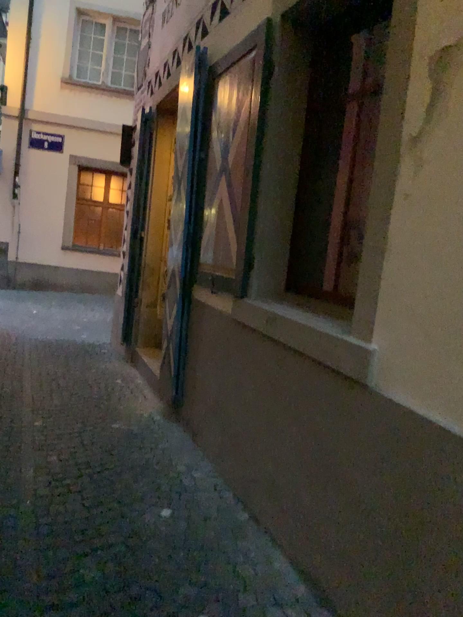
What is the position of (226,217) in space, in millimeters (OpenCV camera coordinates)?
(-24, -525, 3172)

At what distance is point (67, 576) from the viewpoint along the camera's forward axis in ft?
6.65

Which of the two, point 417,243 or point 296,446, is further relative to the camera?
point 296,446

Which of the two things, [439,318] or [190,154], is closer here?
[439,318]

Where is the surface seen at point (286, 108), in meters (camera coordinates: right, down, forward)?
(0.30, -1.04, 2.76)

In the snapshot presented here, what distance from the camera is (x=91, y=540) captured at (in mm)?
2283

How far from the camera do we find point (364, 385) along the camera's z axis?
190 centimetres

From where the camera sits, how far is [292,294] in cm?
288

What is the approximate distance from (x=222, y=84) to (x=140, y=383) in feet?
9.34

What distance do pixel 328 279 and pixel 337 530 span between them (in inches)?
47.6

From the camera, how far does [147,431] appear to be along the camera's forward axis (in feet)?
12.0

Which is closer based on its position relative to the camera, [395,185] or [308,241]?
[395,185]

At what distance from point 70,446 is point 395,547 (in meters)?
2.28

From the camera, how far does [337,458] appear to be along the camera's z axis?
1.99m

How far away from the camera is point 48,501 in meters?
2.58

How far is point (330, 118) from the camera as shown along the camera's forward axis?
276cm

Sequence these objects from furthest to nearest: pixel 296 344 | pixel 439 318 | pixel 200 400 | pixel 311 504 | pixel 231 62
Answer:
pixel 200 400, pixel 231 62, pixel 296 344, pixel 311 504, pixel 439 318

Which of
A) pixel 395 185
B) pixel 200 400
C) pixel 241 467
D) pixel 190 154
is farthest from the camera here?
pixel 190 154

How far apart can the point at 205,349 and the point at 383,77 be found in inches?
82.4

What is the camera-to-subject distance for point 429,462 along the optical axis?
61.1 inches

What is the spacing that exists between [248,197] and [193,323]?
1.15 m

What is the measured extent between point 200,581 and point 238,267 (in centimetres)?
160

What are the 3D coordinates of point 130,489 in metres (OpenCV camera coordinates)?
(-0.55, 1.02, 2.79)
